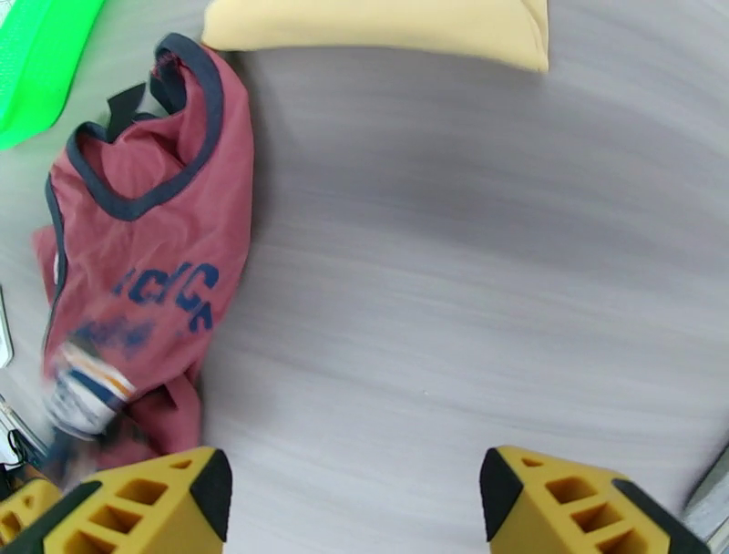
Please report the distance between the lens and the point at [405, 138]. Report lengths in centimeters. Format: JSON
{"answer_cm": 21.3}
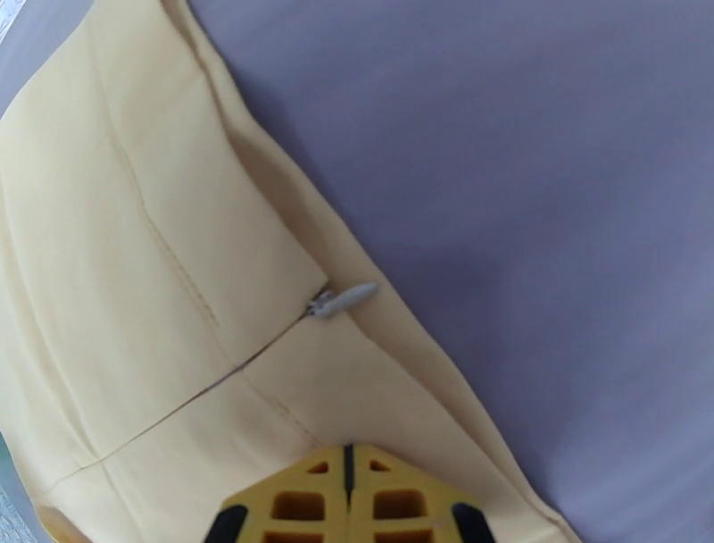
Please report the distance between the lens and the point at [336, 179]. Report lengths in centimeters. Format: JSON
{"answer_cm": 8.9}
